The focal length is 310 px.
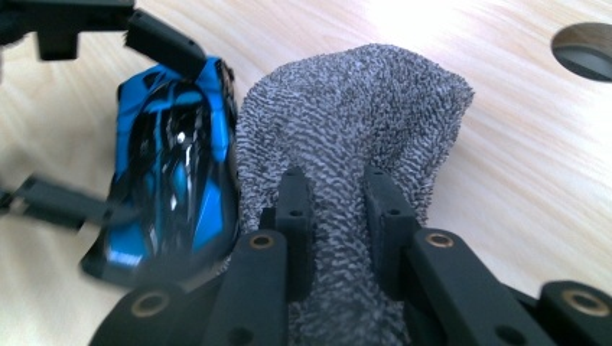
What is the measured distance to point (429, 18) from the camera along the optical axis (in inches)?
8.45

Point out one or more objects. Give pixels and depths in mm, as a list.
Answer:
- cloth [347, 136]: 112 mm

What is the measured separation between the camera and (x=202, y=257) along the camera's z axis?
12.0 centimetres

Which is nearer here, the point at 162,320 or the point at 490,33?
the point at 162,320

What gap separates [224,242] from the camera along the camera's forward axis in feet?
0.378

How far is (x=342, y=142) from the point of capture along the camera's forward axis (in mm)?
110

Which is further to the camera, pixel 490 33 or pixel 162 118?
pixel 490 33

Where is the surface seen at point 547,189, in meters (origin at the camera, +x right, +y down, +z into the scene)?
(0.117, 0.008, 0.150)

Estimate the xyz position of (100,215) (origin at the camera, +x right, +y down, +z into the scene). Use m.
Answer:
(-0.081, 0.017, 0.123)

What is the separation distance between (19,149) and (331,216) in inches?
9.18

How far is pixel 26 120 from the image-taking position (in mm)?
221

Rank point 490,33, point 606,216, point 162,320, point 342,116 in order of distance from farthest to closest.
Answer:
point 490,33, point 606,216, point 342,116, point 162,320

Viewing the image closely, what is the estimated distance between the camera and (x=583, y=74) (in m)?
0.177

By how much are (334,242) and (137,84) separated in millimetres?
165

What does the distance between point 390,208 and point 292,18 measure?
202mm

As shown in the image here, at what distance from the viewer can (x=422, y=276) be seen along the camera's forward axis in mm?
63

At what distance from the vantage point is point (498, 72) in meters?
0.186

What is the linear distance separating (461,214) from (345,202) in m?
0.083
